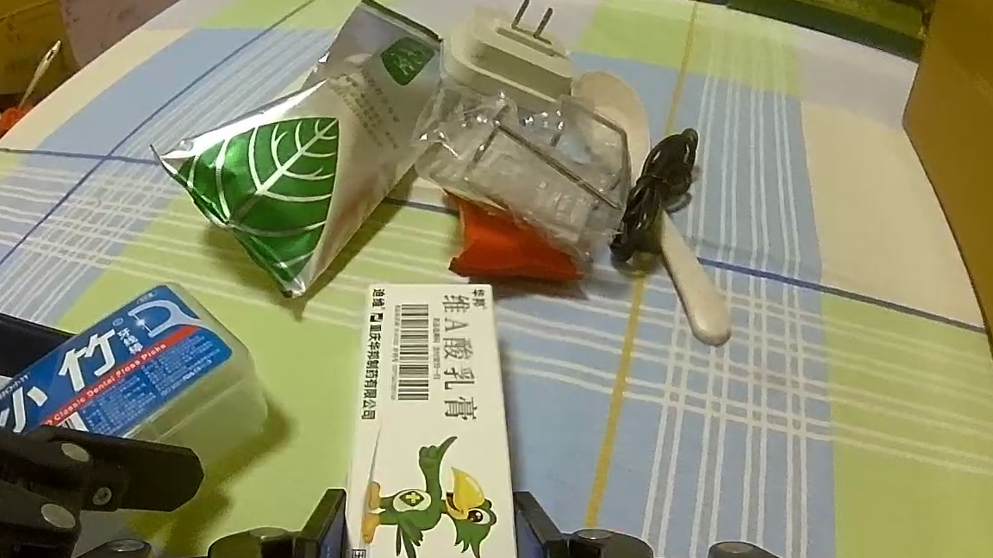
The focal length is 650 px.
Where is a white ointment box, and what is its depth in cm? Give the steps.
Pixel: (429, 403)
Edges: (347, 485), (512, 483)
Span in pixels = sqrt((512 - 347)^2 + (485 - 483)^2) = 165 px
Physical span: about 3.5 cm
Distance from the camera = focal length * physical span / span in pixels = 650 * 3.5 / 165 = 13.8 cm
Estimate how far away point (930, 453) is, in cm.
17.1
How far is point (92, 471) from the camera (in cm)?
12.5
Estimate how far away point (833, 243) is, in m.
0.240
